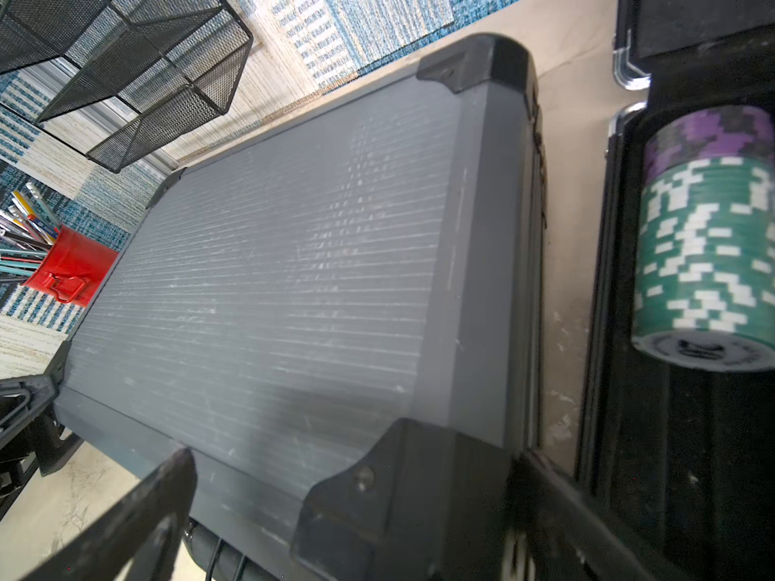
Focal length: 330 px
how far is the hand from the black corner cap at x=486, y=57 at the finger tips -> 0.156 m
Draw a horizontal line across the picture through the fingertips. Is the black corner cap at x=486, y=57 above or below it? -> above
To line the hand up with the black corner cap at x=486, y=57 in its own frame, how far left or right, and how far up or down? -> 0.053 m right, 0.107 m up
